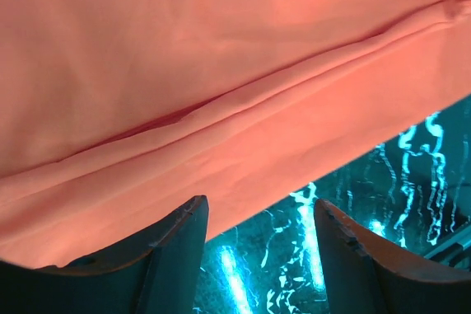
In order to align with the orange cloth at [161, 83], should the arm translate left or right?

left

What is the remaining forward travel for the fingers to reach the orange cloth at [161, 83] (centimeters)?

7.7 cm

